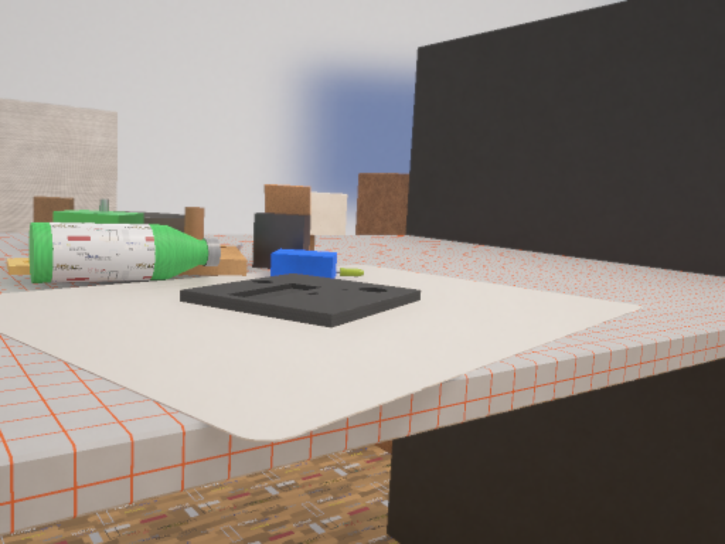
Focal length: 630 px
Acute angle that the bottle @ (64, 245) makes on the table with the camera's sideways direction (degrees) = 32
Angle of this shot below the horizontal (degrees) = 7
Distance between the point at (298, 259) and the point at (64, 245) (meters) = 0.232
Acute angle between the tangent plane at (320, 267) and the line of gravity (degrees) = 0
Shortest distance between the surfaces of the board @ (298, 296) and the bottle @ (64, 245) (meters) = 0.061
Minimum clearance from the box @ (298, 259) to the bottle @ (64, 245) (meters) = 0.057
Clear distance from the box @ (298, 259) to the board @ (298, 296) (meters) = 0.015
